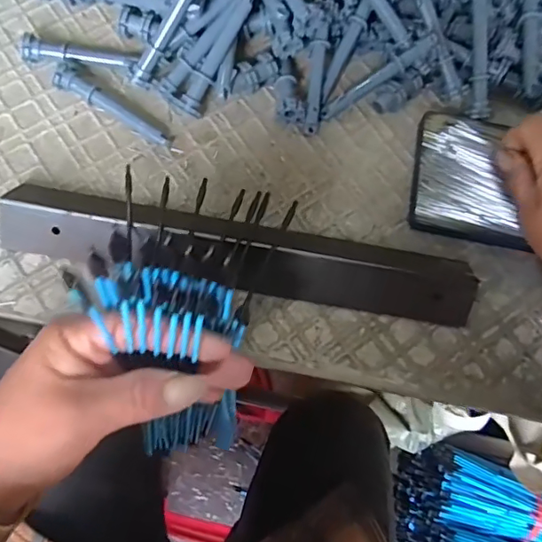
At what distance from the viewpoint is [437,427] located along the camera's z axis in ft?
2.969

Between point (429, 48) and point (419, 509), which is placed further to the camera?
point (419, 509)

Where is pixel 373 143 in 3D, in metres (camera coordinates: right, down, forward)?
(0.077, -0.097, 0.404)

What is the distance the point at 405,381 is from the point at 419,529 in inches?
27.77

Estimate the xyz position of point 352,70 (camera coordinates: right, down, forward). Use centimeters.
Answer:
(6.5, -16.0, 42.4)

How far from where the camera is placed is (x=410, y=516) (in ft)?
3.124

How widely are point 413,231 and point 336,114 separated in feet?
0.351

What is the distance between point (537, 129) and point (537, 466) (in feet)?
2.367

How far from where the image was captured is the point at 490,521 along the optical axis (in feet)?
2.854

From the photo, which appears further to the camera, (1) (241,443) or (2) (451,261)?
(1) (241,443)

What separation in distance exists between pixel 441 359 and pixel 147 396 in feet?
0.687

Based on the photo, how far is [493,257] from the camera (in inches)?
15.09

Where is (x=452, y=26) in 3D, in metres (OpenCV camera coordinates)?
(0.142, -0.191, 0.417)

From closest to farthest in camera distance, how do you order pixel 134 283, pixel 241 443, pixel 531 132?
1. pixel 134 283
2. pixel 531 132
3. pixel 241 443

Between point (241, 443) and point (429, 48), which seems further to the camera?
point (241, 443)

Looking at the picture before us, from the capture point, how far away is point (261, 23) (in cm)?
40.3

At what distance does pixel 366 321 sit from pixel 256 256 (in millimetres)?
88

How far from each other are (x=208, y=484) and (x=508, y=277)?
0.811 meters

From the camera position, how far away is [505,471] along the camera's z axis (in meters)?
0.917

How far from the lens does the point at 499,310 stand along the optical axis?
371 mm

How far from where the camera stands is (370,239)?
37.9 centimetres

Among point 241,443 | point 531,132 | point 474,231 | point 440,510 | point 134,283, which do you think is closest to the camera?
point 134,283

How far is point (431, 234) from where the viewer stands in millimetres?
382
